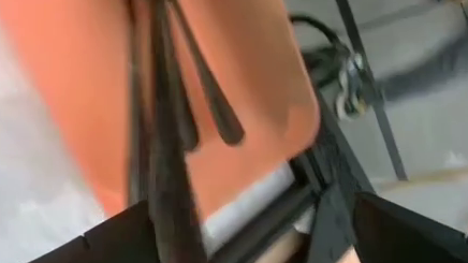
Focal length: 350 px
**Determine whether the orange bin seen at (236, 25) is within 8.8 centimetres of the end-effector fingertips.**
No

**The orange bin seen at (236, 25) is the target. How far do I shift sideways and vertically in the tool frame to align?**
Left: 0.4 centimetres / up: 5.0 centimetres

